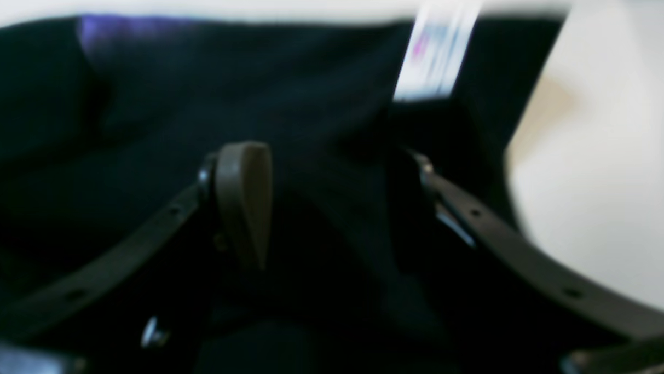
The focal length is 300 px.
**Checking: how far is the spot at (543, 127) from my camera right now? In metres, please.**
About 0.174 metres

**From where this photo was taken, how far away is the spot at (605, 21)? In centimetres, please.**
About 19.5 centimetres

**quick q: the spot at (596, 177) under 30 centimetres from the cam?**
Yes

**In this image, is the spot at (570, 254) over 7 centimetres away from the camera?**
Yes

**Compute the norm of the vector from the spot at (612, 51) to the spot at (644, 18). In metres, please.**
About 0.038 metres

